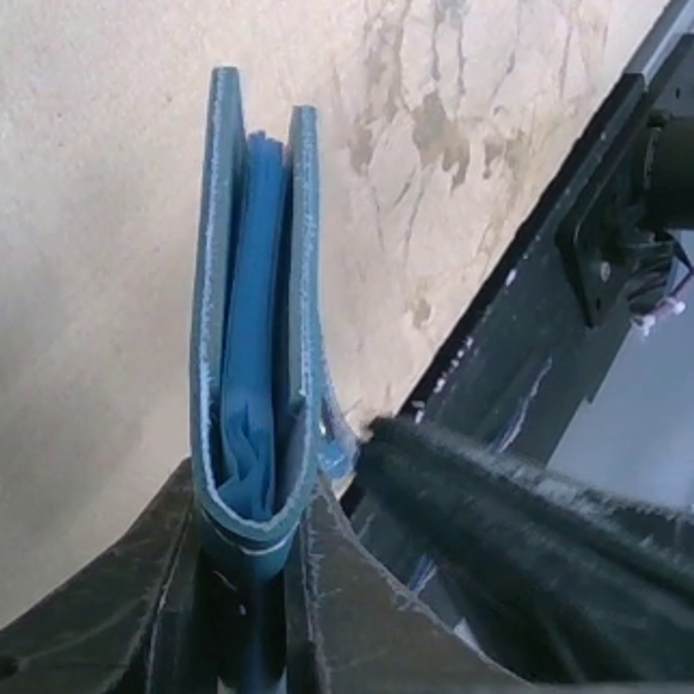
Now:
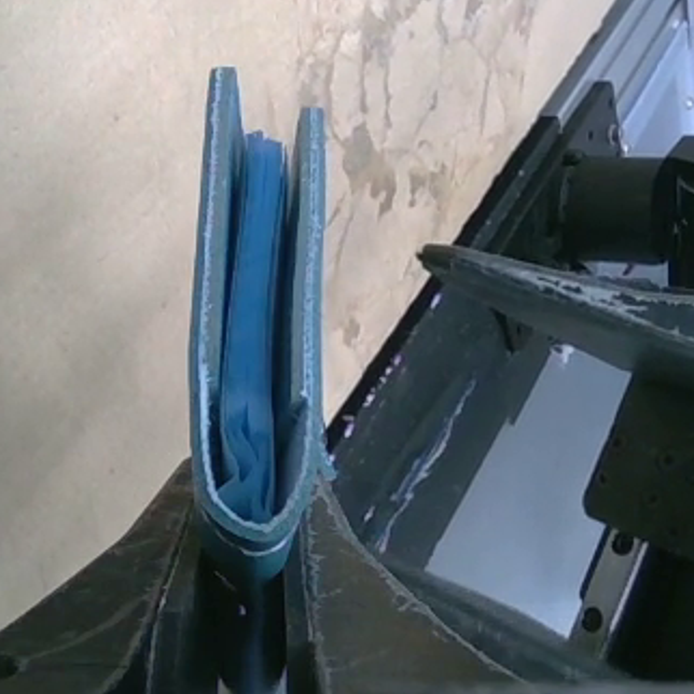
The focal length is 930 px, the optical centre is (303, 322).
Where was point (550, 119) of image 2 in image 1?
[635, 77]
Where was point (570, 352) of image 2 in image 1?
[651, 324]
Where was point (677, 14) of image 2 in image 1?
out of view
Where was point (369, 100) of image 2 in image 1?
[442, 65]
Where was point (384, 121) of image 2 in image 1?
[457, 87]
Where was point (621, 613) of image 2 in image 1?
out of view
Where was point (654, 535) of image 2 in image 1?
moved
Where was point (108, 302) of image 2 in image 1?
[163, 297]
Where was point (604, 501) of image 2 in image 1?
moved
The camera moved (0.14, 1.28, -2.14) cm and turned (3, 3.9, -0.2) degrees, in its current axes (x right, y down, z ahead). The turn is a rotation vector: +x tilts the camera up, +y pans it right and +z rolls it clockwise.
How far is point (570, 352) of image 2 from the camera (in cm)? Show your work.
Same point in image 1: (651, 324)
Lens distortion: small
Without the rotation = (651, 324) rotated by (-3, -3.9, 0.2) degrees = (581, 373)
Disparity in y = 373 - 352 = 21 px
Pixels from centre = 373 - 322 = 51 px
Depth = (focal length × move down - pixels from centre × move ahead) / disparity = (930 × 1.28 - 51 × (-2.14)) / 21 = (1190.4 - (-109.14)) / 21 = 1299.54 / 21 = 61.9 cm
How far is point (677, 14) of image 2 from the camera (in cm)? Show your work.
Same point in image 1: out of view, so can't triangulate
Depth ≈ 73.2 cm
